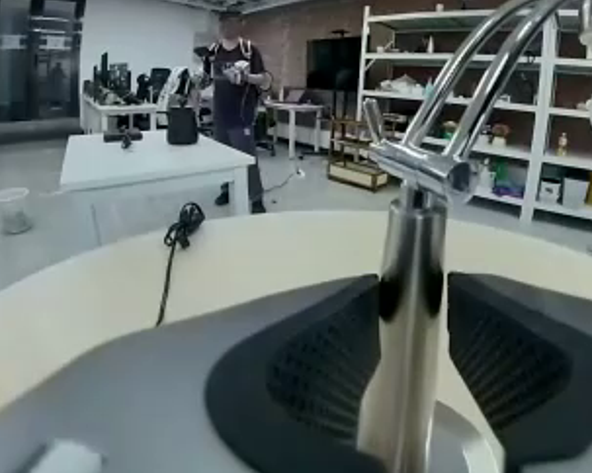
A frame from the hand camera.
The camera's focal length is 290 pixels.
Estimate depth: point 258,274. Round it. It's 49 centimeters away.
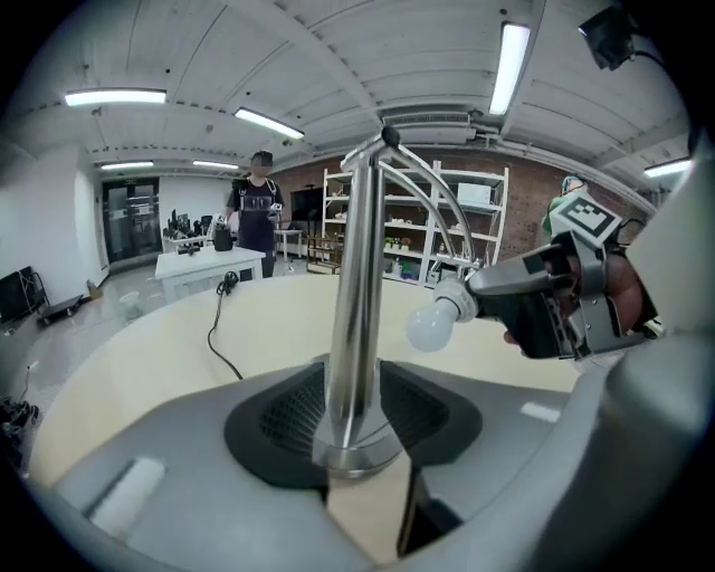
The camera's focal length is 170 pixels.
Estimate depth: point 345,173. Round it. It's 278 centimeters away.
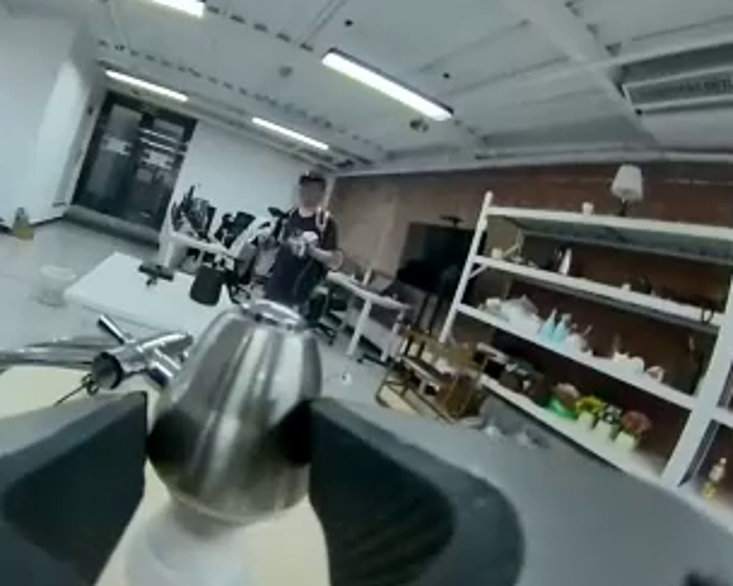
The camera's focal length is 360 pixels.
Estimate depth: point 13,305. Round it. It's 182 centimeters away.
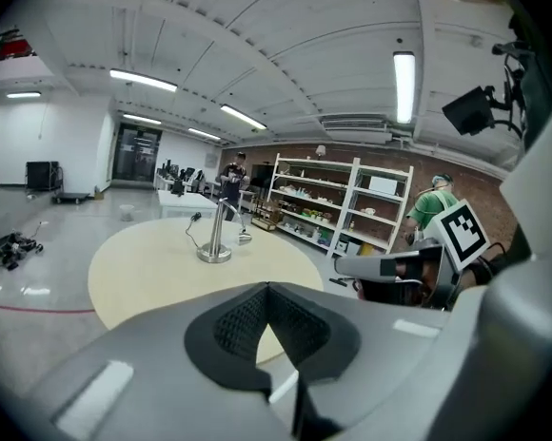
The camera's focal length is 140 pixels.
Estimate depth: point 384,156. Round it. It's 261 centimeters away.
